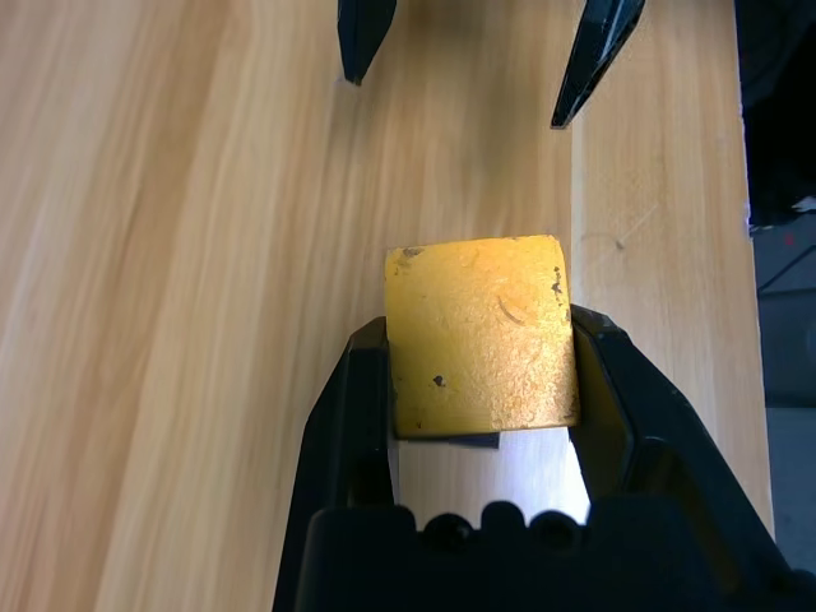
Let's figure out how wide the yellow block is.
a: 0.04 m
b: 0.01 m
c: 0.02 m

a

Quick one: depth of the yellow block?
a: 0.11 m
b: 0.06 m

a

